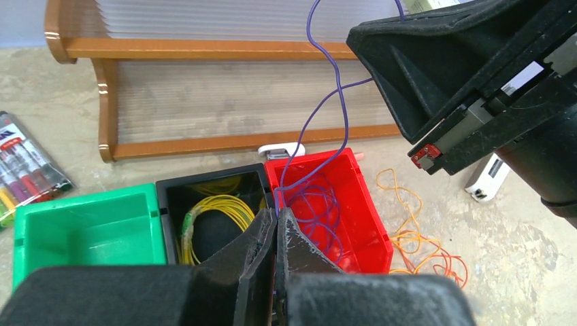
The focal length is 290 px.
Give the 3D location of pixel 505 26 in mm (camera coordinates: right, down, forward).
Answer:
(78, -51, 106)

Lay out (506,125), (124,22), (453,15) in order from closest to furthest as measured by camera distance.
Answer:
(506,125) → (453,15) → (124,22)

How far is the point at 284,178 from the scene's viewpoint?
38.0 centimetres

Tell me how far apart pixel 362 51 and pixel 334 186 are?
260mm

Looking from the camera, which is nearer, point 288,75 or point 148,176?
point 148,176

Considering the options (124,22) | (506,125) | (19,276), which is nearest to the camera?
(506,125)

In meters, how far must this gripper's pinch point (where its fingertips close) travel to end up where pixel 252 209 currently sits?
0.256

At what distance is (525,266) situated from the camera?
18.36 inches

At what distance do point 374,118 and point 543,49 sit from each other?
43.7 centimetres

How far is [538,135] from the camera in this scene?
4.21 inches

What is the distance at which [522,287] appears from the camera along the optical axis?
449 mm

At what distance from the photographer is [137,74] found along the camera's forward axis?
1.472 feet

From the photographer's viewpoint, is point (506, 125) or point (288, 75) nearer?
point (506, 125)

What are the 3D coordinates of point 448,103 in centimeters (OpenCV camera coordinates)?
(7.0, -2.8, 13.0)

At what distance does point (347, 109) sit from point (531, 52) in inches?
16.75

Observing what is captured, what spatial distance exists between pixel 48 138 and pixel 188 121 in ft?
0.578

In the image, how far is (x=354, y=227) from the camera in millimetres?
394

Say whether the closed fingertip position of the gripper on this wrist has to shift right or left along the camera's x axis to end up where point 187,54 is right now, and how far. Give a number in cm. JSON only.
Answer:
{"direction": "left", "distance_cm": 10.2}

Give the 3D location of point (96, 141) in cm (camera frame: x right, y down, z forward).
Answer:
(-26.6, -3.3, 39.3)

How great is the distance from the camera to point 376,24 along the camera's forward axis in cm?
16.3

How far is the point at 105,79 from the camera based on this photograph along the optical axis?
374 mm

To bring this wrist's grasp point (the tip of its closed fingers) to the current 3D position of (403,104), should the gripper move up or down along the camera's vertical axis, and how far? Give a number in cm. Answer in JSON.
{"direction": "up", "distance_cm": 6.0}

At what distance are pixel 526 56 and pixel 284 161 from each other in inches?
10.81

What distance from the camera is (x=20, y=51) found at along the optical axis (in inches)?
16.60

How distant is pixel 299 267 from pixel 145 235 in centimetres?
34.0

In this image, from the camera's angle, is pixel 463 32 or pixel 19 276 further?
pixel 19 276

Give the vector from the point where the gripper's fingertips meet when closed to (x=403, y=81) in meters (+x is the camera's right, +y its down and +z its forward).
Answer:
(0.070, -0.073, 0.016)
